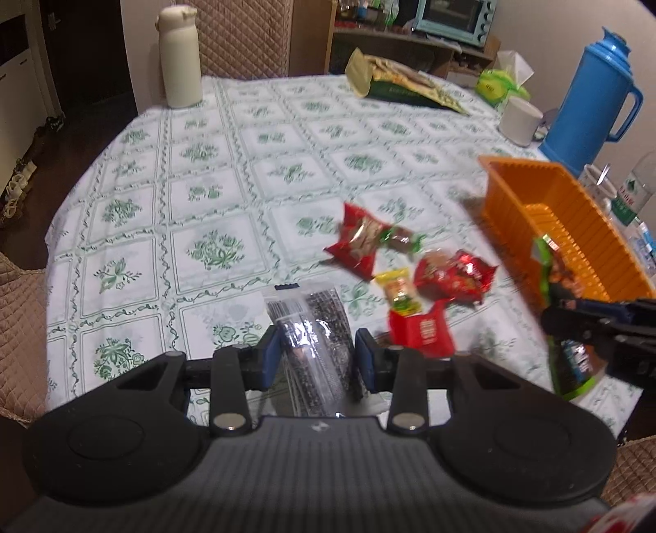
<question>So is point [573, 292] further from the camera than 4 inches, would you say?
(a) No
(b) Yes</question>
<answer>(b)</answer>
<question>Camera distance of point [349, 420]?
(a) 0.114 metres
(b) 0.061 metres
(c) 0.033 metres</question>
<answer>(b)</answer>
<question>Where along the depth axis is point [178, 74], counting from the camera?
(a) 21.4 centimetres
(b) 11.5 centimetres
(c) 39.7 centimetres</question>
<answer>(c)</answer>
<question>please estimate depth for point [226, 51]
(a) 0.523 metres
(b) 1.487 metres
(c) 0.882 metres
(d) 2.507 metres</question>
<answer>(c)</answer>
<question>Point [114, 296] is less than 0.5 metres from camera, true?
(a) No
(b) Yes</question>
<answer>(b)</answer>
